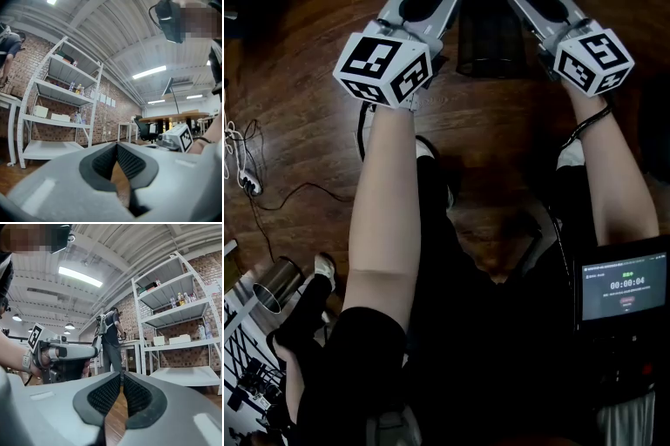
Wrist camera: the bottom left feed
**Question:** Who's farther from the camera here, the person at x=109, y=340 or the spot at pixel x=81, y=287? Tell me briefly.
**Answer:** It would be the spot at pixel x=81, y=287.

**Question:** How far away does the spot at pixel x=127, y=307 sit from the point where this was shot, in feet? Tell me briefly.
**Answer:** Maybe 7.0ft.

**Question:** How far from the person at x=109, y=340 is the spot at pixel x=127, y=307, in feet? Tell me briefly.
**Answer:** About 4.4ft apart.

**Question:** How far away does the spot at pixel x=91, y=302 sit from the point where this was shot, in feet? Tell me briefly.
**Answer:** 11.1ft from the camera.

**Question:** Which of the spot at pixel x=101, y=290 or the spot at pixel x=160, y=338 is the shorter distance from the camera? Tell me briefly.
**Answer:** Should be the spot at pixel x=160, y=338.

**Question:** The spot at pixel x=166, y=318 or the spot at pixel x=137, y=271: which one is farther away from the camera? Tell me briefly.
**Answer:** It would be the spot at pixel x=137, y=271.

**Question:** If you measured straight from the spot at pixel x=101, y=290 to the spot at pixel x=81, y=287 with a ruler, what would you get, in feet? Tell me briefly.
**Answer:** Roughly 2.4ft.

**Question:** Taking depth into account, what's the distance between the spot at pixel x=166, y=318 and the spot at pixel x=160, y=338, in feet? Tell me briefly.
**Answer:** ~1.1ft

